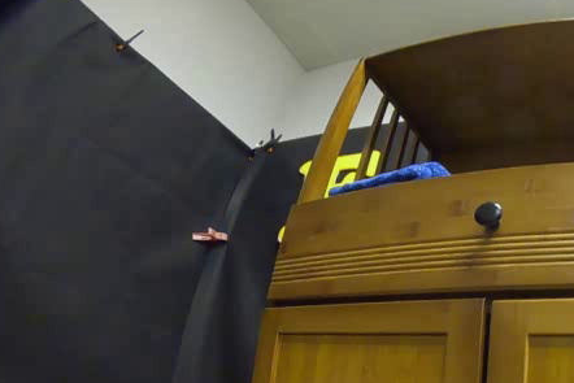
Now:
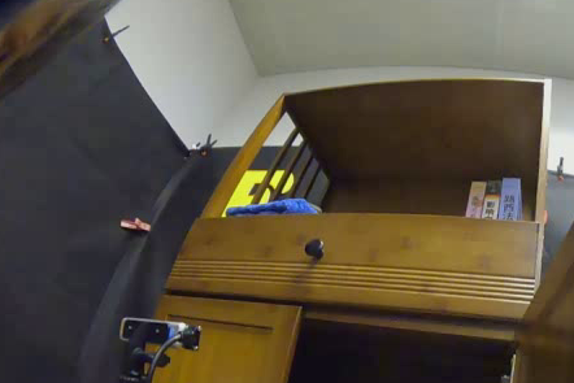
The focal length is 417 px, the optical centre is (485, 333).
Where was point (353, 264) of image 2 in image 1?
[548, 231]
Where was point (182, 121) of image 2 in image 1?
[236, 120]
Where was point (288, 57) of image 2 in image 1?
[332, 47]
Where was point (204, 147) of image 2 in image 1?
[269, 143]
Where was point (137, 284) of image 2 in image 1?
[224, 302]
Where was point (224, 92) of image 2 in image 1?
[271, 90]
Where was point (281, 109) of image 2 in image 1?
[363, 76]
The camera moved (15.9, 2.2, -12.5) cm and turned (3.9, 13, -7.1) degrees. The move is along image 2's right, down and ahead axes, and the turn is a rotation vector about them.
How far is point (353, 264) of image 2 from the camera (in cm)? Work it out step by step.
Same point in image 1: (548, 231)
Lens distortion: too large to triangulate
Estimated depth ≈ 52.6 cm
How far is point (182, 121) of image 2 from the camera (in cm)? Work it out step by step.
Same point in image 1: (236, 120)
Lens distortion: too large to triangulate
Estimated depth ≈ 144.4 cm
